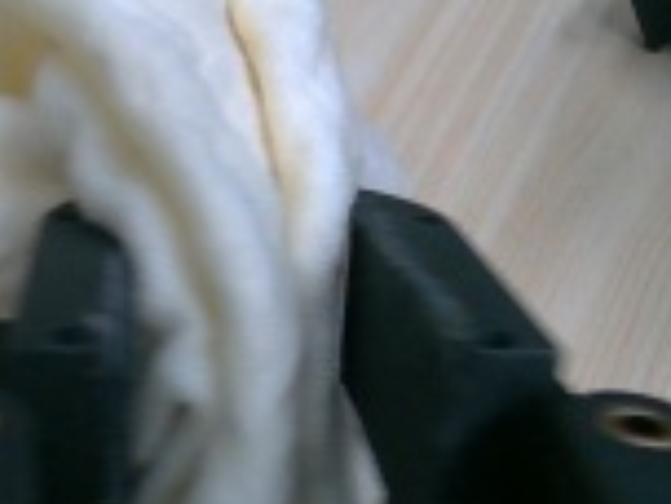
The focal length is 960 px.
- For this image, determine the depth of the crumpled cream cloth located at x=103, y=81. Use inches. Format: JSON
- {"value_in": 3.6}
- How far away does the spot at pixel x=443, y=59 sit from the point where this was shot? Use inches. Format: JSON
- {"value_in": 8.7}
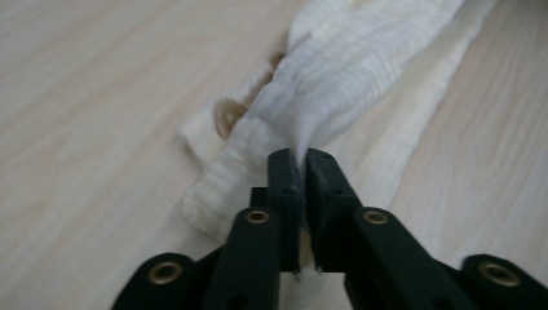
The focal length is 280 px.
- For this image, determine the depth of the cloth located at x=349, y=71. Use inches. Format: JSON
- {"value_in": 5.2}
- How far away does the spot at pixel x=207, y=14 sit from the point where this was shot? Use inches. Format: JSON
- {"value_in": 7.4}
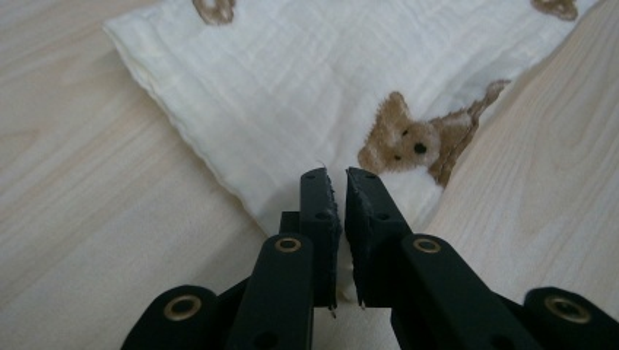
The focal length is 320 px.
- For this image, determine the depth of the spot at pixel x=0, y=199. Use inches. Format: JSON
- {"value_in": 4.3}
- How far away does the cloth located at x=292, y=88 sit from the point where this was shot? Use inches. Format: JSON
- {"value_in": 5.5}
